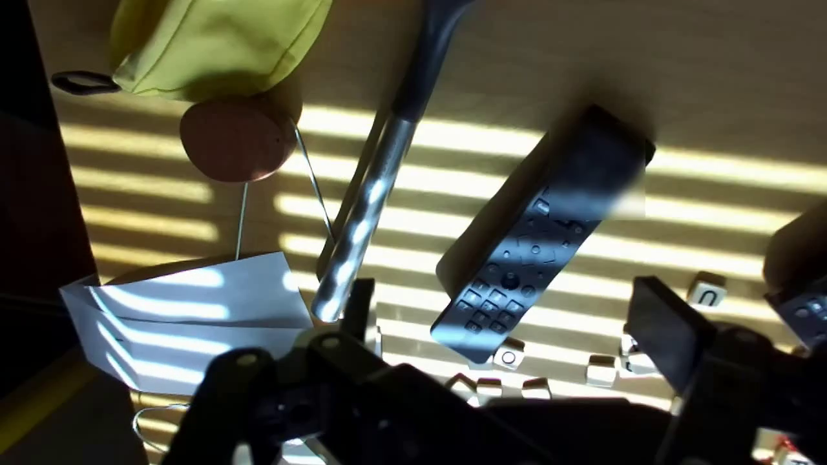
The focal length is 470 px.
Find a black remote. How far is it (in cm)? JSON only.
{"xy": [607, 154], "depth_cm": 26.3}
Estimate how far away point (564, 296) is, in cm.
32.7
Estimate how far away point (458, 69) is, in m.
0.275
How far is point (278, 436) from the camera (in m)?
0.112
